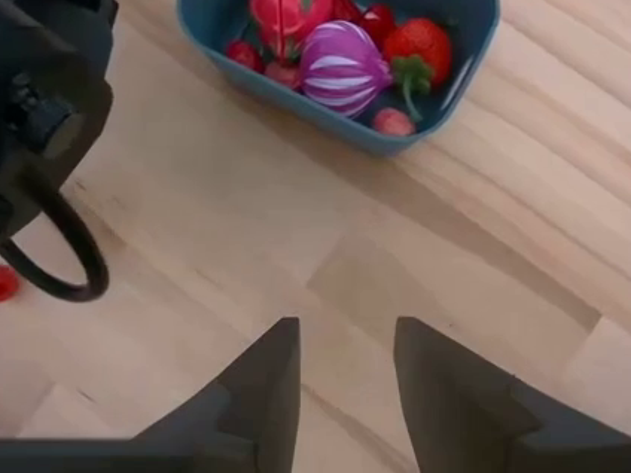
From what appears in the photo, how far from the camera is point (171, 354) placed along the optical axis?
289 millimetres

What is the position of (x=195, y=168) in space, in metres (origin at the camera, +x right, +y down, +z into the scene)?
(-0.075, -0.042, 0.303)

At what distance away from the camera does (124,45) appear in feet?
1.035

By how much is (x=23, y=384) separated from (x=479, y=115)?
327 millimetres

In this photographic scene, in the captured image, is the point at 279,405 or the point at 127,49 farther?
the point at 127,49

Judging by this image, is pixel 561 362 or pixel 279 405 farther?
pixel 561 362

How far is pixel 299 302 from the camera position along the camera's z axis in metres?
0.290

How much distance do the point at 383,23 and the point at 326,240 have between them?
0.133 meters

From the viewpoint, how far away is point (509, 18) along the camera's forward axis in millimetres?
311

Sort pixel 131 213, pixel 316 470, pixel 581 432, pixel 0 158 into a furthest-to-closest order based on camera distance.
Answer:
pixel 131 213 > pixel 316 470 > pixel 0 158 > pixel 581 432

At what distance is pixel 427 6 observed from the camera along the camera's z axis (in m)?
0.286

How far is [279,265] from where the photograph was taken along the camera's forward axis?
29.4cm

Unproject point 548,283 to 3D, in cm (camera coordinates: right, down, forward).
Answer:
(13.9, 2.8, 28.8)

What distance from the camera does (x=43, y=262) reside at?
0.298 m

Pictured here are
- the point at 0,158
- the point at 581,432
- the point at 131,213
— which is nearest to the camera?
the point at 581,432

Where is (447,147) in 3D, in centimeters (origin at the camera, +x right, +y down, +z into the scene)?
(8.1, -5.5, 30.1)

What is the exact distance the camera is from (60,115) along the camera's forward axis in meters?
0.113

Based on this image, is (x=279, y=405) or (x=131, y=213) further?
(x=131, y=213)

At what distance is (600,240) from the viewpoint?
0.956 feet

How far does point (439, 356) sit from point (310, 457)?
0.225 m

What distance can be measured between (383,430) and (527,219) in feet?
0.503

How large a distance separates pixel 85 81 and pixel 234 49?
187mm

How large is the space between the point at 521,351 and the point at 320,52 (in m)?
0.205
